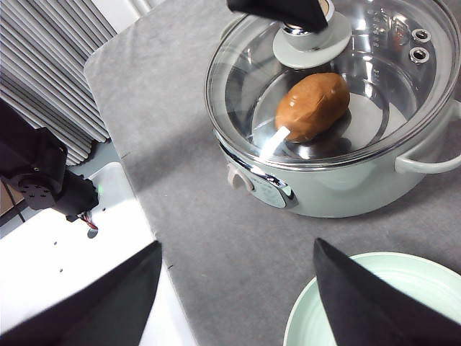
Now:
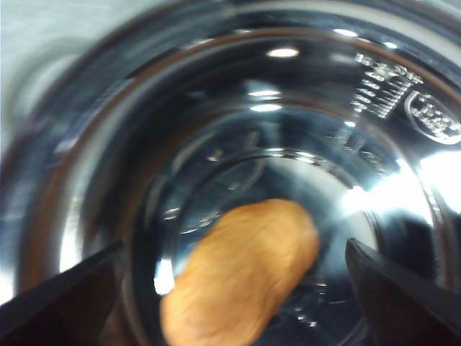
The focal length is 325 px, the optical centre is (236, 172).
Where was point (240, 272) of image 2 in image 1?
[313, 88]
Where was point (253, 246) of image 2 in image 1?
[319, 81]
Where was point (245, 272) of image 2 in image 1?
[315, 88]
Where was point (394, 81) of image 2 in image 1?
[383, 23]
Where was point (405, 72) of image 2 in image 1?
[386, 18]
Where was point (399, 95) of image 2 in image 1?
[386, 30]
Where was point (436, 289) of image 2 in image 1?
on the gripper
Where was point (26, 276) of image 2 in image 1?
[229, 89]
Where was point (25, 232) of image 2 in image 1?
[231, 75]
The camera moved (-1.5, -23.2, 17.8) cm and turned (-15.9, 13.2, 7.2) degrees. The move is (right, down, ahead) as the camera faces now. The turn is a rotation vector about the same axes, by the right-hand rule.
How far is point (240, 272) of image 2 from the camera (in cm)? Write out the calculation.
Same point in image 1: (313, 88)
Lens distortion: small
Without the rotation = (313, 88) rotated by (15.9, -13.2, -7.2) degrees = (223, -20)
Shift in y = -20 - 272 = -292 px
Pixels from centre = -20 - 172 = -192 px
Depth = (focal length × move down - pixels from centre × move ahead) / shift = (325 × (-23.2) - (-192) × 17.8) / (-292) = (-7540 - (-3417.6)) / (-292) = -4122.4 / (-292) = 14.1 cm
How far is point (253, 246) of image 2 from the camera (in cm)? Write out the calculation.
Same point in image 1: (319, 81)
Lens distortion: small
Without the rotation = (319, 81) rotated by (15.9, -13.2, -7.2) degrees = (229, -29)
Shift in y = -29 - 246 = -275 px
Pixels from centre = -29 - 172 = -201 px
Depth = (focal length × move down - pixels from centre × move ahead) / shift = (325 × (-23.2) - (-201) × 17.8) / (-275) = (-7540 - (-3577.8)) / (-275) = -3962.2 / (-275) = 14.4 cm
